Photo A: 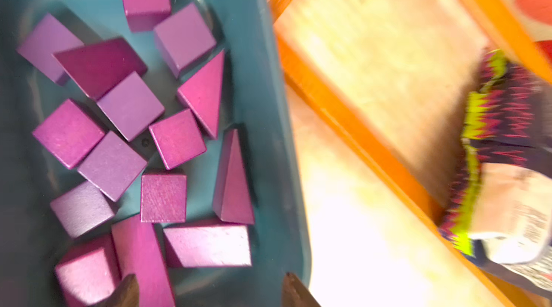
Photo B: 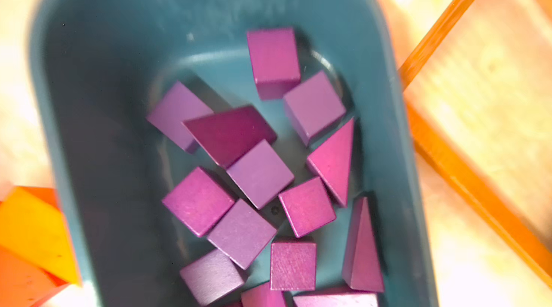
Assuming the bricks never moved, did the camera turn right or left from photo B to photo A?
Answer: right
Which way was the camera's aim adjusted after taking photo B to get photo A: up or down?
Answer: down
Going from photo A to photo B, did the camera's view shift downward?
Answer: no
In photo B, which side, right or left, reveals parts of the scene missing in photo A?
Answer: left
